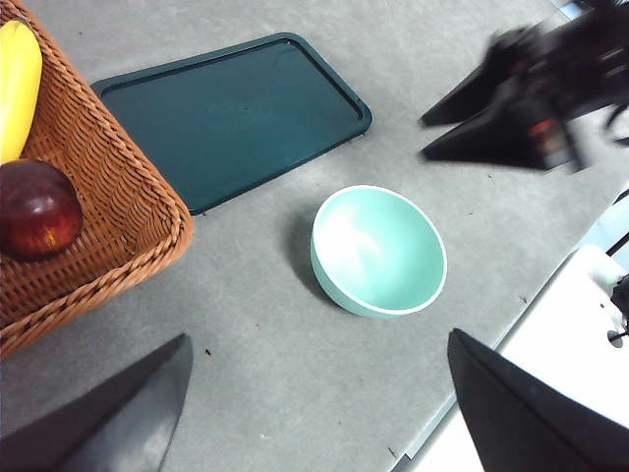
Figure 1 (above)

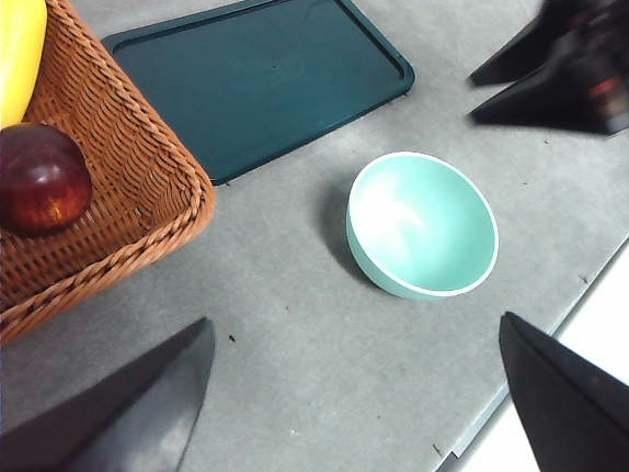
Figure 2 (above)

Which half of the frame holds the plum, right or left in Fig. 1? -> Left.
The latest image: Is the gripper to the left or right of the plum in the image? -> Right.
